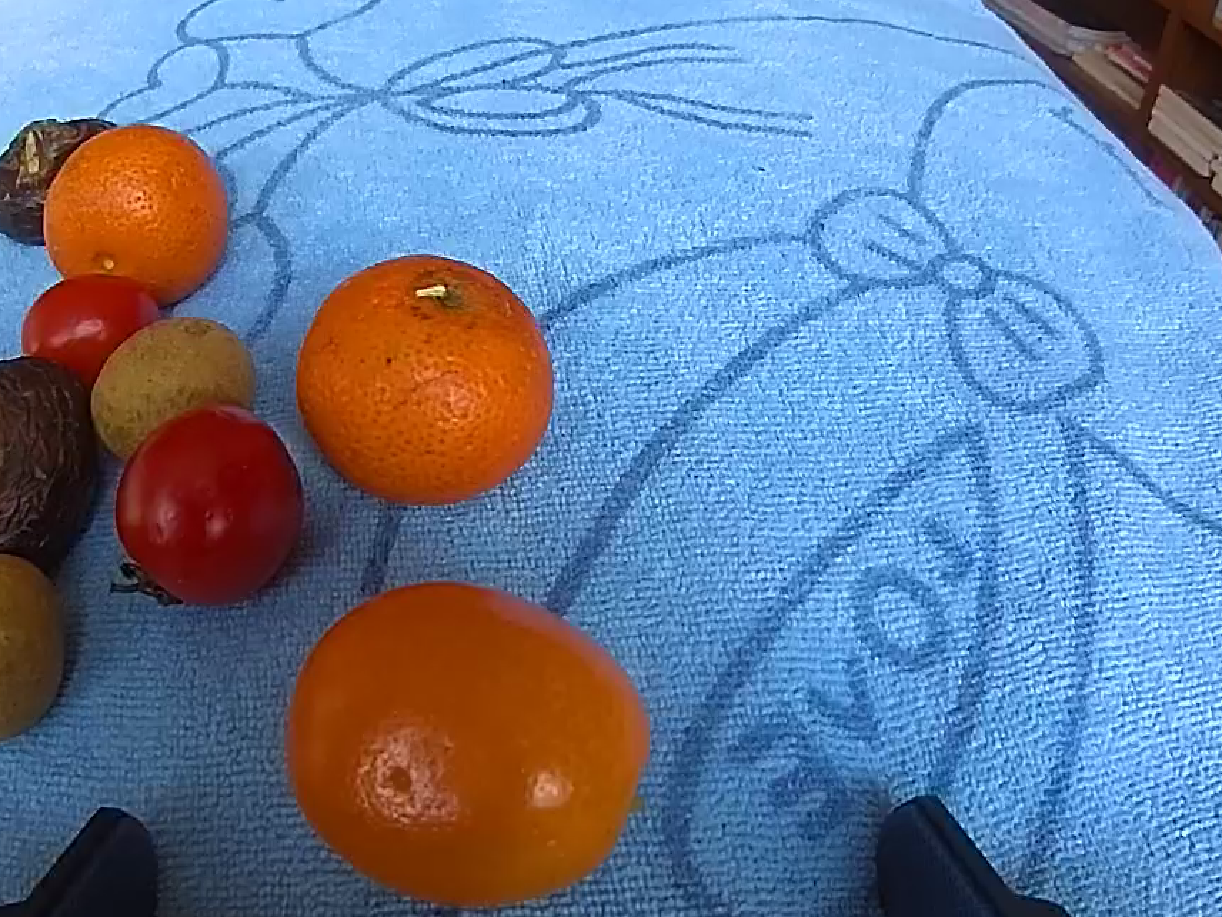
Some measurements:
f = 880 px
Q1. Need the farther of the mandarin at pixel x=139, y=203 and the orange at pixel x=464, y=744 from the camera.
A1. the mandarin

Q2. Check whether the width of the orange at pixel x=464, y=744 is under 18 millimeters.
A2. no

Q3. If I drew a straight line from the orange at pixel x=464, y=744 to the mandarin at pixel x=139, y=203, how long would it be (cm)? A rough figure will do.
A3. approximately 13 centimeters

